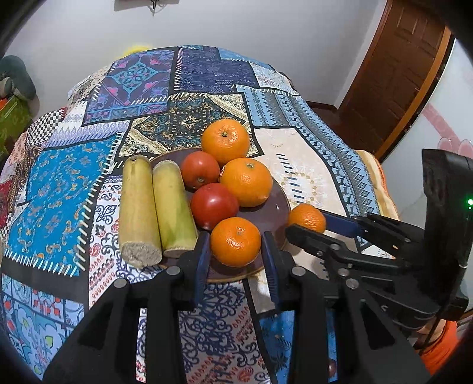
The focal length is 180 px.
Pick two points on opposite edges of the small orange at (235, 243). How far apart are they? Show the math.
Actual span ≈ 3.3 cm
Opposite edges: (235, 217), (235, 267)
Span in the image = 267 - 217 = 50 px
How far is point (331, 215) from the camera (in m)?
0.16
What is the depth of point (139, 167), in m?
0.16
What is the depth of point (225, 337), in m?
0.12
